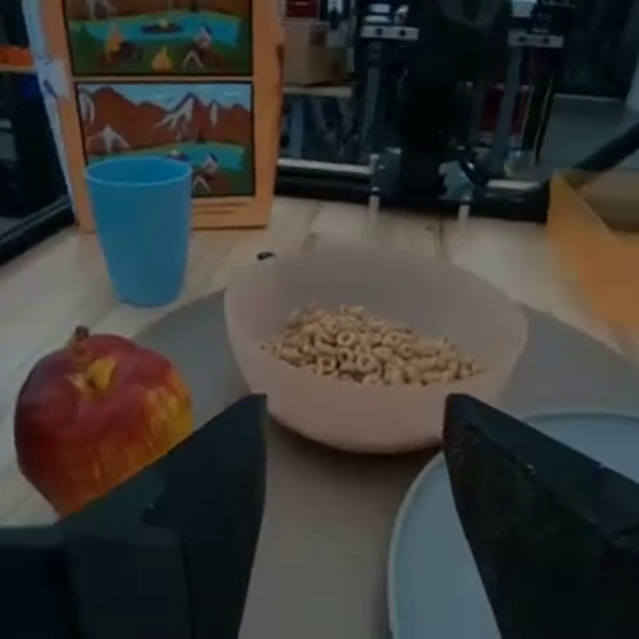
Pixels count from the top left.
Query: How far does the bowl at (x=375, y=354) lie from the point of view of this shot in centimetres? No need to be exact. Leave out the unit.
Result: 34
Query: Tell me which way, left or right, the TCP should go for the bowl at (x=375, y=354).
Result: right
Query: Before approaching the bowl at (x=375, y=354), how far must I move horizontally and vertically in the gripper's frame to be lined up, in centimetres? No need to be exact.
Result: 3 right, 8 down
